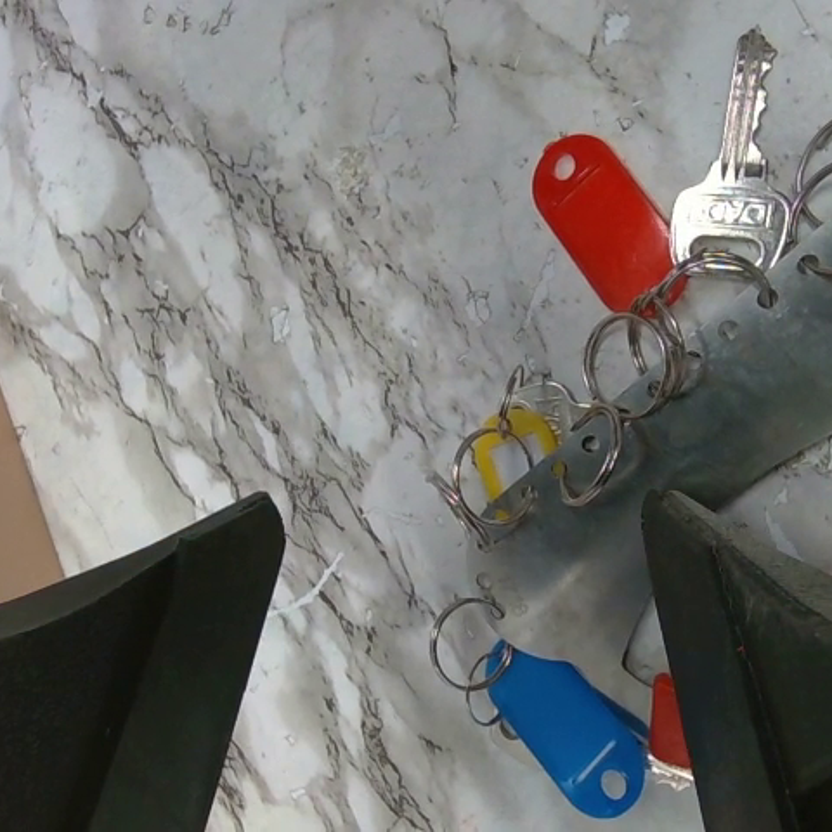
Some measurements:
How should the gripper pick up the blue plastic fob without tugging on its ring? Grip its flat body gently
longest dimension the blue tag at column 567, row 728 ~4.7 cm
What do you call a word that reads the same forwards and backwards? A palindrome
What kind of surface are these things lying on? A marble-patterned surface
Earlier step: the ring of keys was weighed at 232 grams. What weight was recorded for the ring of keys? 232 grams
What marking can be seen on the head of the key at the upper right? It has raised lettering stamped into the metal.
What width must the gripper clear to close on the blue tag at column 567, row 728? ~2.2 cm
